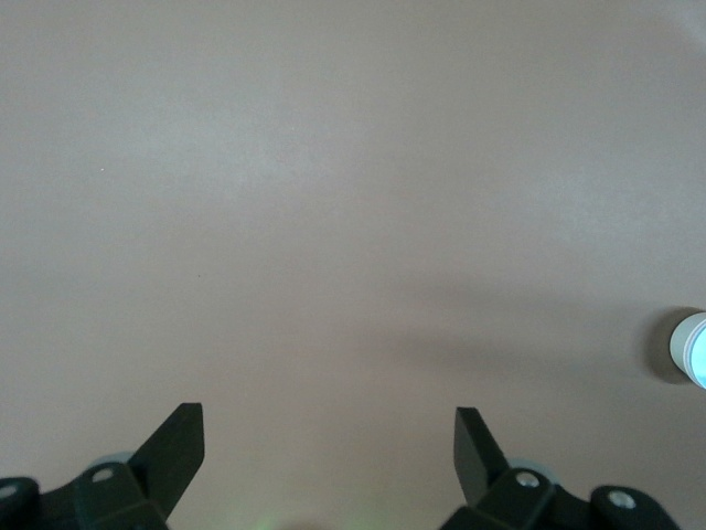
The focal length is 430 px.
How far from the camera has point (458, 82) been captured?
1.991 ft

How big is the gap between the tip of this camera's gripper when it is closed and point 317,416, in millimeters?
530

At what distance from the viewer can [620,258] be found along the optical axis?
2.079 ft

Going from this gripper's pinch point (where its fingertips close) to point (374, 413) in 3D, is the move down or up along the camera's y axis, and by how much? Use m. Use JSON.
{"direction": "down", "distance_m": 0.161}

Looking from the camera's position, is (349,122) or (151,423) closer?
(349,122)

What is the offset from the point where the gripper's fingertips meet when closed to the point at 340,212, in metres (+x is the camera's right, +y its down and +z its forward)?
(-0.013, -0.146, 0.465)

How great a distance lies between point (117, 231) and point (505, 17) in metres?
0.641

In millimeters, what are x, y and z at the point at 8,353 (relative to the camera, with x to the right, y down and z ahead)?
(-539, 130, 657)

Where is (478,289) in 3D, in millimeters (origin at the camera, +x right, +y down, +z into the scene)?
(182, 30, 640)

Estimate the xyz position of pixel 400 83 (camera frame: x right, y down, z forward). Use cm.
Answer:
(6.4, -26.6, 60.8)

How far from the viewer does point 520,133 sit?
2.015ft

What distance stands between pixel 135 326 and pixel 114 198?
7.66 inches

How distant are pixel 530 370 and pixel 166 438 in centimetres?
62.8

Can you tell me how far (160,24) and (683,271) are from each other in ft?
2.769

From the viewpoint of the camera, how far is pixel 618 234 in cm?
63.0

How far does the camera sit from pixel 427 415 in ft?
2.175

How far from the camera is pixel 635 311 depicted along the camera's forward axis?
64.3 centimetres

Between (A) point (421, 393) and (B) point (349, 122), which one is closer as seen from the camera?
(B) point (349, 122)

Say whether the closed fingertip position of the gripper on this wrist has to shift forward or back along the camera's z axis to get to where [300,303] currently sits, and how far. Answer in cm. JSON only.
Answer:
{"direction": "forward", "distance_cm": 48.0}

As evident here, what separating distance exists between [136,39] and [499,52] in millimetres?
516

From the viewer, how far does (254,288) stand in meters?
0.643

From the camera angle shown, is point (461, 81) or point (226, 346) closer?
point (461, 81)

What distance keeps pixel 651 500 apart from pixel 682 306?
68.8cm

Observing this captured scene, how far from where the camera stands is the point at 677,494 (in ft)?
2.209

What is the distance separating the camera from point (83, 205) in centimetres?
63.0
